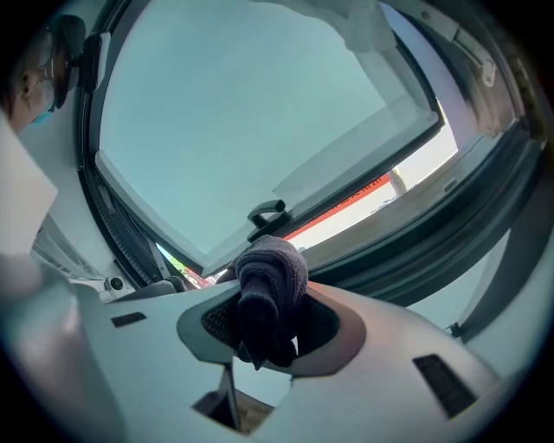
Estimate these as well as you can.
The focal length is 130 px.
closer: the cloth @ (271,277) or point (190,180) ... cloth @ (271,277)
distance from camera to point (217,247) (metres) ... 0.401
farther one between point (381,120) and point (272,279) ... point (381,120)
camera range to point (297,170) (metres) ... 0.233
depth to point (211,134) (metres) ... 0.217
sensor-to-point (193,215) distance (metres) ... 0.344
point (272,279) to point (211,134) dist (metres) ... 0.275
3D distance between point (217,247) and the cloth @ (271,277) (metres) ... 0.386
